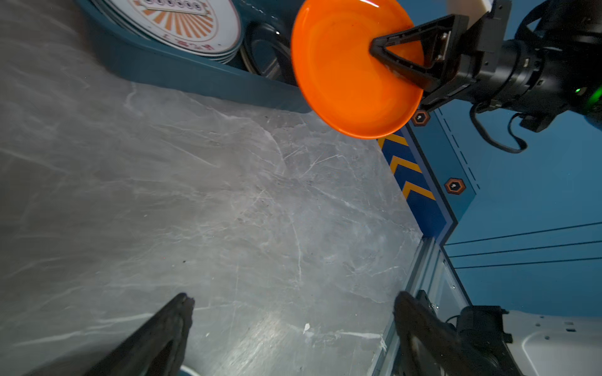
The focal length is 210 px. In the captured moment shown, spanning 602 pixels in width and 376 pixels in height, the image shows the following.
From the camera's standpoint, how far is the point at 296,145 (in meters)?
0.374

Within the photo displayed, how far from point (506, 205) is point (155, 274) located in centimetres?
72.6

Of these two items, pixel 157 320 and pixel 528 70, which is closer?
pixel 157 320

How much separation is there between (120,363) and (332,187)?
0.367m

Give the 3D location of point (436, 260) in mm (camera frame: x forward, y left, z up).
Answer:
(599, -407, -203)

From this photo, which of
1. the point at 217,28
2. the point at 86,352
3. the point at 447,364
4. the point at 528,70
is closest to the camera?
the point at 447,364

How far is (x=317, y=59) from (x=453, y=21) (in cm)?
13.3

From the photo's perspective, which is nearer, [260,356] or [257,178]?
[260,356]

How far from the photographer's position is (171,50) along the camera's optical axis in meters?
0.193

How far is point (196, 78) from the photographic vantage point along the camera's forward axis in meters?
0.239

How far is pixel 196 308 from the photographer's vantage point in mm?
205

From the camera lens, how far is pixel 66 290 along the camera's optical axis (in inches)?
6.17

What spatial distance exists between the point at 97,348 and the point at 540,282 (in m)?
0.844

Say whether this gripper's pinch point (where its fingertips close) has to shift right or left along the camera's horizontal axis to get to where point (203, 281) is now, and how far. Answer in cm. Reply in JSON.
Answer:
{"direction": "left", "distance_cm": 9.1}

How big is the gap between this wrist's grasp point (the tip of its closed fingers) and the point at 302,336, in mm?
215

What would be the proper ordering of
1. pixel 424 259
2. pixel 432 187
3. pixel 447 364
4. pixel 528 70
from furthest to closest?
1. pixel 432 187
2. pixel 424 259
3. pixel 528 70
4. pixel 447 364

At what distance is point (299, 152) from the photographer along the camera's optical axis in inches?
14.68

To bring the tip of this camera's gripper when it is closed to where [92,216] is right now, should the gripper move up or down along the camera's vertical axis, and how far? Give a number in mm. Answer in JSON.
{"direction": "up", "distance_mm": 26}

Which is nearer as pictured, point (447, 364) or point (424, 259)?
point (447, 364)

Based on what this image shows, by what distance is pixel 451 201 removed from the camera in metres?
0.586

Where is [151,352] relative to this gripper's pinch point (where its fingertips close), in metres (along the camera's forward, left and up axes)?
(-0.029, 0.043, 0.002)

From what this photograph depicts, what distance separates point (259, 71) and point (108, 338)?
33.2 cm

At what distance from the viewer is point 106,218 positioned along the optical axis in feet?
0.603

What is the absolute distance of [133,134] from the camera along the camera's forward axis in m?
0.218

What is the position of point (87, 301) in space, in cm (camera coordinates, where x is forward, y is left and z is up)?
(16.2, 15.8, -8.4)

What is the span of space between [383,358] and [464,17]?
1.445 ft

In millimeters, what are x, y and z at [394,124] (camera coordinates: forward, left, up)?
(222, -107, 59)
